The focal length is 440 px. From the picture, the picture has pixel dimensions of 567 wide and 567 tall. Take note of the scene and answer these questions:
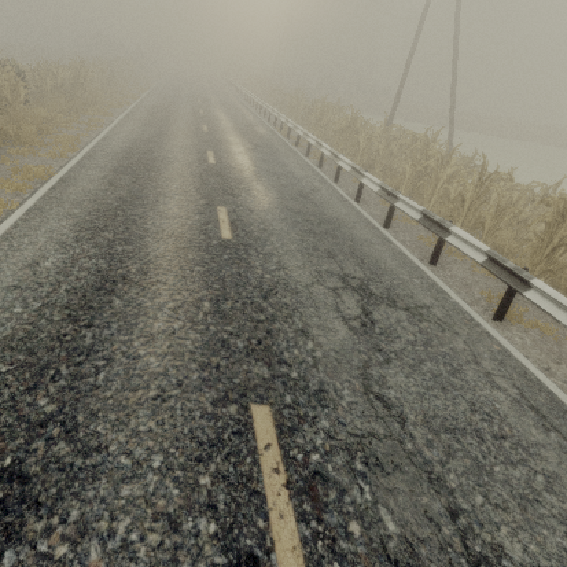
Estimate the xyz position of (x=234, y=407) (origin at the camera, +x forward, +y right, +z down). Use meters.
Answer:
(3.89, -0.46, 1.11)

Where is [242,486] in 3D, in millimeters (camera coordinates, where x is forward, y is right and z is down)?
(3176, -315, 1487)

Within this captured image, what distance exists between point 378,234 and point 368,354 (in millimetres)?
5011

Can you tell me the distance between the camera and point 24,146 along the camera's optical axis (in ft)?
38.7

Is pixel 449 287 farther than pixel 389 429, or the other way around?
pixel 449 287

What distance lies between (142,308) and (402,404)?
3015mm

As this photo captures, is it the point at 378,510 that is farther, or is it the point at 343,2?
the point at 343,2

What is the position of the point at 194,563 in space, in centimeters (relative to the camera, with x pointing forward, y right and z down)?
(261, -55, 171)

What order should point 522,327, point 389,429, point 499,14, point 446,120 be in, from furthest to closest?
point 499,14, point 446,120, point 522,327, point 389,429

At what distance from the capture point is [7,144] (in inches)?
455

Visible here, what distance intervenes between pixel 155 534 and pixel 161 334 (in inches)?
89.6

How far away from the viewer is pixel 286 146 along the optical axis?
59.9 feet

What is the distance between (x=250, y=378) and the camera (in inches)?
169

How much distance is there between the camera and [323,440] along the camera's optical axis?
380 centimetres

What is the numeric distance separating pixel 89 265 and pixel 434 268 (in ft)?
20.7

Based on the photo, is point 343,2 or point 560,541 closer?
point 560,541

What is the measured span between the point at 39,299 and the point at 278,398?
3013 millimetres

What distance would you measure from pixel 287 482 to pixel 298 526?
35 centimetres

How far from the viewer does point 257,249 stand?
737 cm

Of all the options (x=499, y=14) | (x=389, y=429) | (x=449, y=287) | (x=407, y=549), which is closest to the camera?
(x=407, y=549)

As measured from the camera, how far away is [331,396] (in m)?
4.35

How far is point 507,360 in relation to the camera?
5.95m
